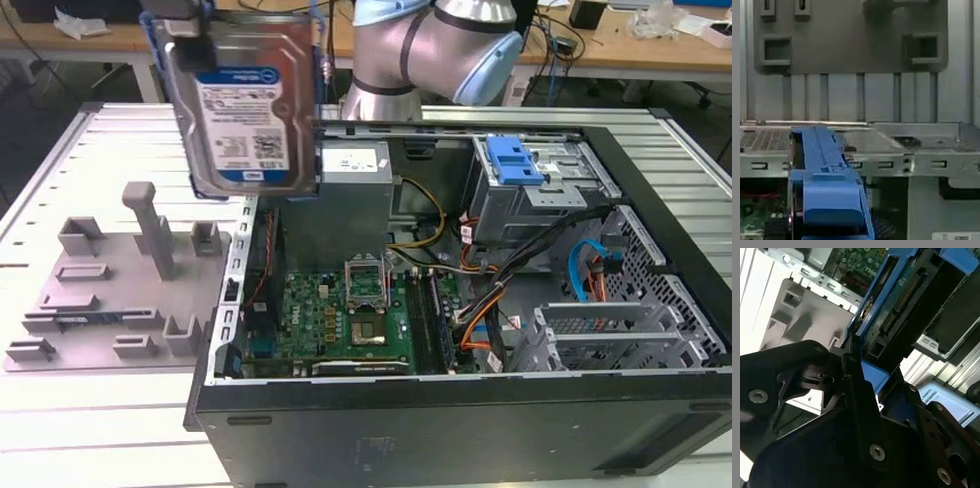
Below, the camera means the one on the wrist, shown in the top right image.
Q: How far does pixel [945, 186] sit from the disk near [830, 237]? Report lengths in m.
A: 0.218 m
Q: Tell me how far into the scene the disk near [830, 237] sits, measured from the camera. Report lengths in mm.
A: 130 mm
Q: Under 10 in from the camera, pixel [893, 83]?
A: no
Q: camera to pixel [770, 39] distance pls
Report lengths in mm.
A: 422 mm
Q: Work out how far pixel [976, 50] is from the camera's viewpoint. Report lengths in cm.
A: 49.9 cm
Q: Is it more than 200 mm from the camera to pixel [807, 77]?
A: yes
